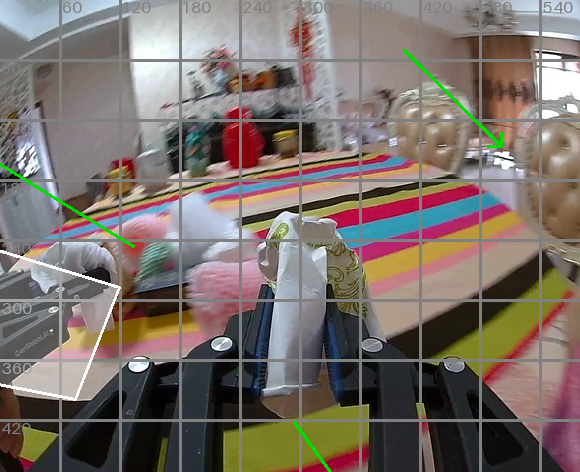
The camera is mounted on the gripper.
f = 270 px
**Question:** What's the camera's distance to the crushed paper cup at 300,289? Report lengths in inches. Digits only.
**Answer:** 4.1

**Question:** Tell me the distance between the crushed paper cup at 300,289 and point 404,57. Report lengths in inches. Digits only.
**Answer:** 185.6

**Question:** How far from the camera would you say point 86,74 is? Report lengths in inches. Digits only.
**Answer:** 97.8

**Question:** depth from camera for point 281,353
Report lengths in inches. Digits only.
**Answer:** 3.4

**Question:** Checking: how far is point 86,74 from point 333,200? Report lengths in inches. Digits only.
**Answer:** 163.7

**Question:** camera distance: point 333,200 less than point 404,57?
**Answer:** Yes.

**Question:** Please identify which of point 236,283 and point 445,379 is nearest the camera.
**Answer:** point 445,379

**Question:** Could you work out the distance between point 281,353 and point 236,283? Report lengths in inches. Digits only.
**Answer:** 5.8

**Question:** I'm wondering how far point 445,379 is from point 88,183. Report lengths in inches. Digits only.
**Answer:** 172.7

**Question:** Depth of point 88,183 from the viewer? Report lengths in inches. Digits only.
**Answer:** 123.3

